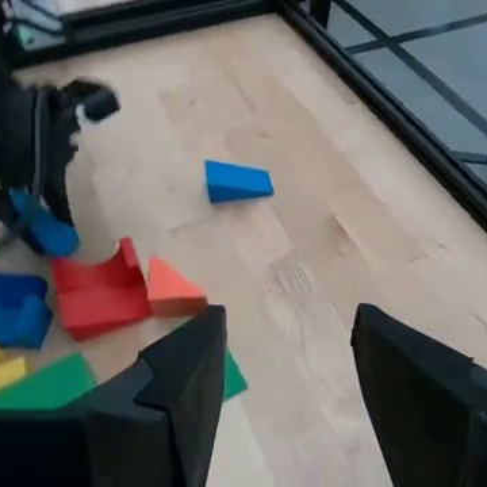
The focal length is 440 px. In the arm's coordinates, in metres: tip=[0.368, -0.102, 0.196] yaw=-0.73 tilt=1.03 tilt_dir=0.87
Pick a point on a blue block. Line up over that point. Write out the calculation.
Blue block: at (234, 181)
Spot straight below the gripper: (287, 480)
Offset right in the picture ≈ -0.039 m
Offset up in the picture ≈ 0.234 m
Picture right, in the arm's axes = (cos(yaw), sin(yaw)) = (cos(-0.73), sin(-0.73)) = (0.745, -0.667)
Picture up, in the arm's axes = (-sin(yaw), cos(yaw)) = (0.667, 0.745)
Move = offset right × picture right + offset up × picture up = -0.039 × (0.745, -0.667) + 0.234 × (0.667, 0.745) = (0.127, 0.200) m
New position = tip + move = (0.368, -0.102) + (0.127, 0.200) = (0.495, 0.098) m
Length of the move = √(0.127² + 0.200²) = 0.237 m
Lined up already (within 0.02 m)? 0.237 ≥ 0.02, so no
